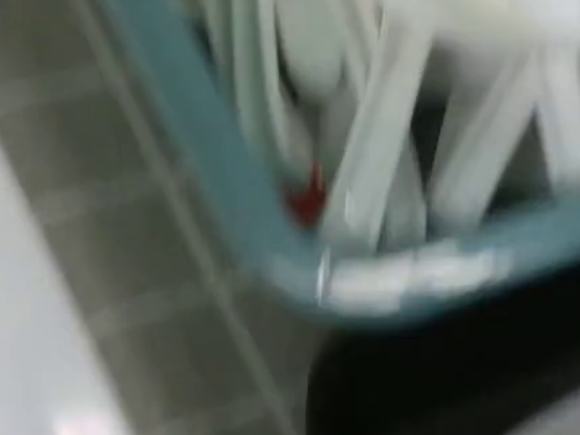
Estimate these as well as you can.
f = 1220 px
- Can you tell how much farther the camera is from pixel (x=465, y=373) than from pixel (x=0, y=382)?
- 0.160 metres.
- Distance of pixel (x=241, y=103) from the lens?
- 0.306 metres.
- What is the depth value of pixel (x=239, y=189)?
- 0.270 metres.
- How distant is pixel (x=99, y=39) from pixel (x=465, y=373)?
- 0.144 metres.
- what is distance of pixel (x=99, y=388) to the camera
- 0.191 metres.
